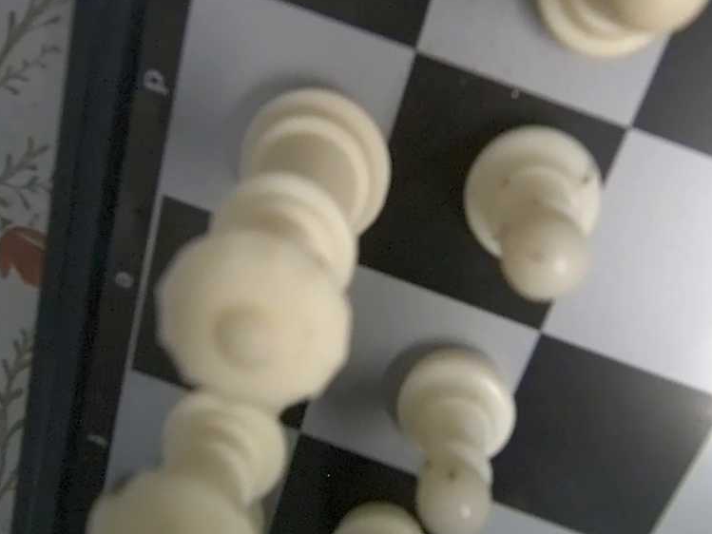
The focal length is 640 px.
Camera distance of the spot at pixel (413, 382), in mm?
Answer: 87 millimeters.
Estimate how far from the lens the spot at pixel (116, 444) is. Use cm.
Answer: 10.5 centimeters.
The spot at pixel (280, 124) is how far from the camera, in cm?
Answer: 7.2 centimeters.
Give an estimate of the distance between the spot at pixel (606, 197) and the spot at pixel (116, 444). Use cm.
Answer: 8.2 centimeters.
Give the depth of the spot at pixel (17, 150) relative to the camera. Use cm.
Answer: 11.1 centimeters.
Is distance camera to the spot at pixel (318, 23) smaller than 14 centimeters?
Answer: Yes.
